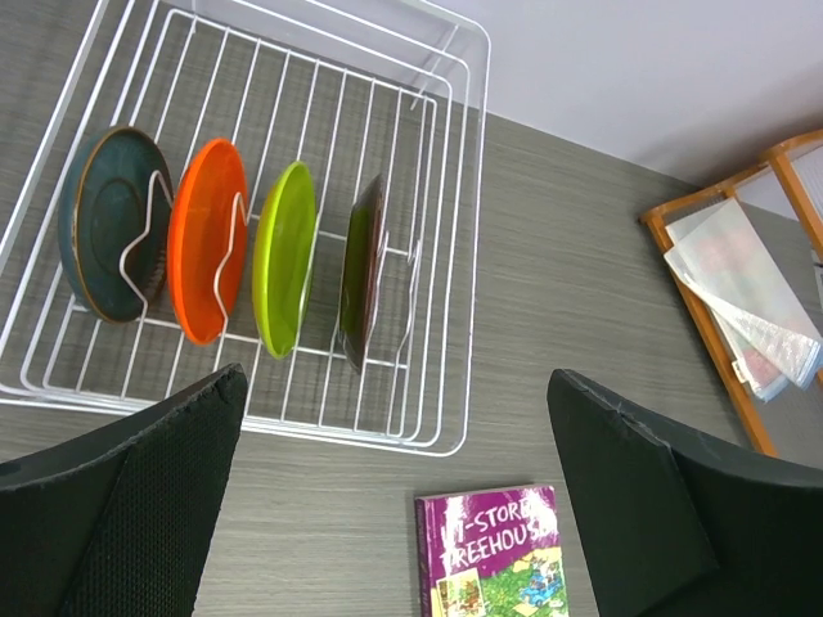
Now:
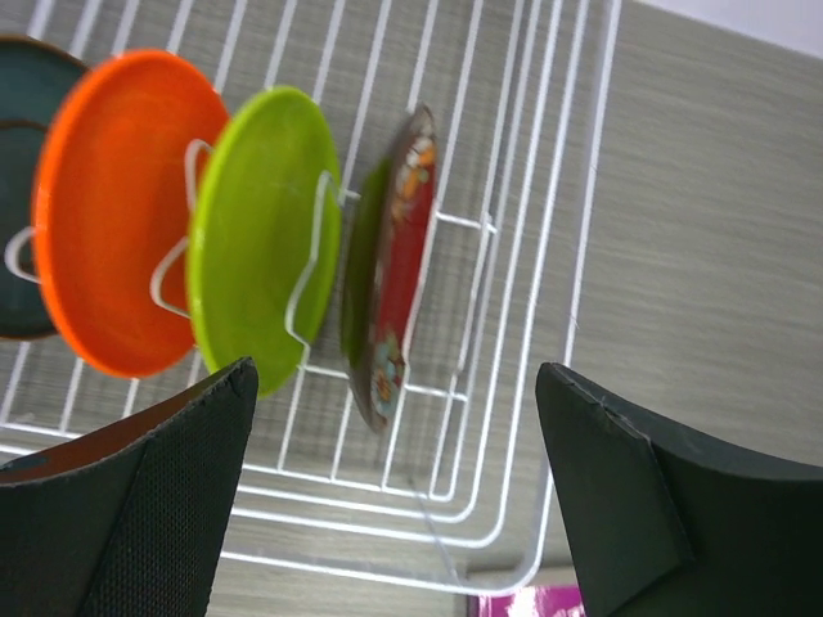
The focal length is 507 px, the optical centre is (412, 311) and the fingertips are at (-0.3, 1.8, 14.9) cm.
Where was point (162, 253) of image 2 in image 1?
[213, 268]
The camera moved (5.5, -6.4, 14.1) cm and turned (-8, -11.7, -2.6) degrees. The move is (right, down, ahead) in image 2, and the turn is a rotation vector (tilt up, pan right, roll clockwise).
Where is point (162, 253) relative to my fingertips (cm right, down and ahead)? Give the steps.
Match in image 1: (213, 268)
Lens distortion: small
Corrected for the turn = (213, 268) rotated by (8, 11.7, 2.6) degrees = (326, 193)
Parallax in x = 326 − 162 = 164 px
Pixels from centre = 326 − 412 = -86 px
Depth = (focal length × move right − pixels from centre × move ahead) / parallax = (507 × 5.5 − (-86) × 14.1) / 164 = (2788.5 − (-1212.6)) / 164 = 4001.1 / 164 = 24.4 cm
Right of the camera ≈ -12.2 cm
Down from the camera ≈ -2.8 cm
From the fingertips = (right, down, depth) − fingertips = (-12.2, -2.8, 24.4) − (-0.3, 1.8, 14.9) = (-11.9, -4.6, 9.5) cm
Between the fingers? no
